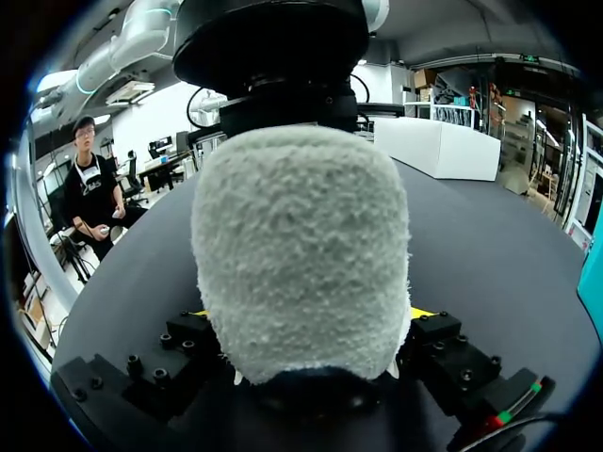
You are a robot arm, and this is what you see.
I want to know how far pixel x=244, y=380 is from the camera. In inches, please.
~2.4 inches
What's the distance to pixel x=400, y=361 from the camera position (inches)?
~2.8 inches
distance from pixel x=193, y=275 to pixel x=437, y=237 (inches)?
~10.7 inches
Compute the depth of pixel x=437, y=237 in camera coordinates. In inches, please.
~8.0 inches
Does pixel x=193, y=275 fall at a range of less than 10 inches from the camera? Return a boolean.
true
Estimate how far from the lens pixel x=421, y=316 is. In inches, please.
~2.9 inches
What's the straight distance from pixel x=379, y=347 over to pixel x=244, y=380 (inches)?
~2.2 inches
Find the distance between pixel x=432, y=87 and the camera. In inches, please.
~100.3 inches
